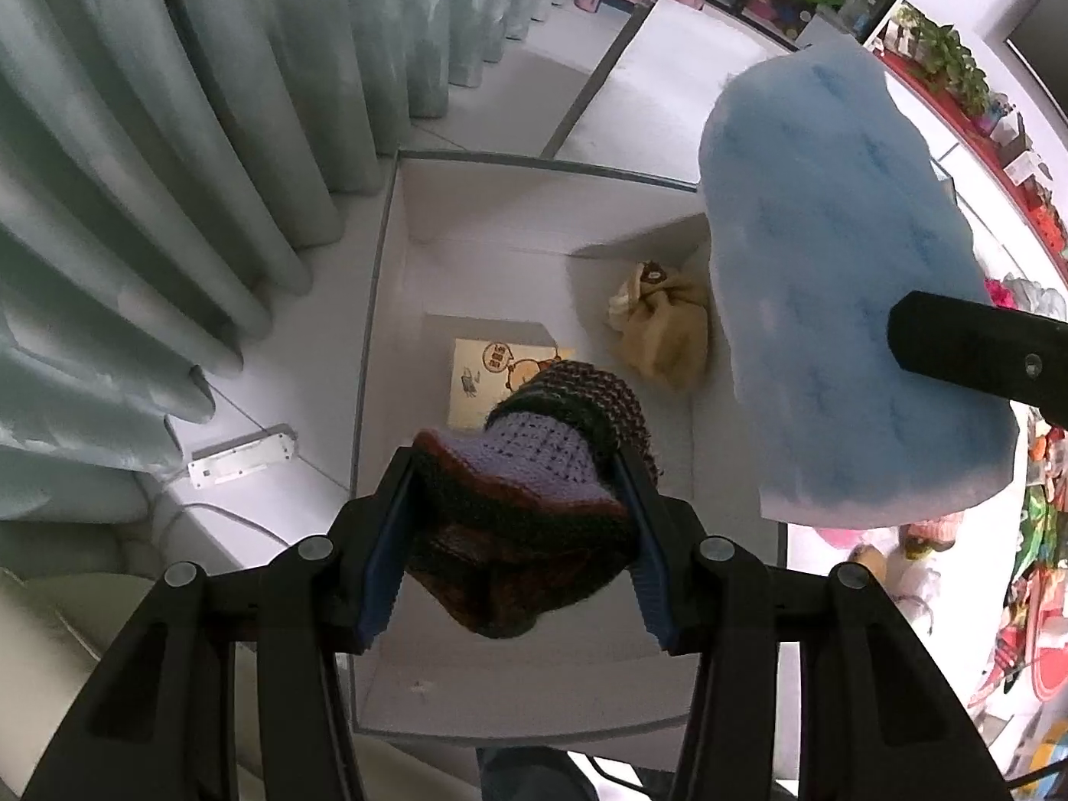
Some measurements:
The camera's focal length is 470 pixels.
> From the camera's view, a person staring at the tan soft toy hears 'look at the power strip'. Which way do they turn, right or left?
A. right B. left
B
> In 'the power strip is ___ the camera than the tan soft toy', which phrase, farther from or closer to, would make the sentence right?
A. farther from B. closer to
A
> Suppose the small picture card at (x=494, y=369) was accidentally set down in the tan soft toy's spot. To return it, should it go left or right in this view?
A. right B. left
B
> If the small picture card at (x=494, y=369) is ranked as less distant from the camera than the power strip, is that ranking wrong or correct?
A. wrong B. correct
B
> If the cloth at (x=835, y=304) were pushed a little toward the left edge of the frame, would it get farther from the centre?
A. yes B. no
B
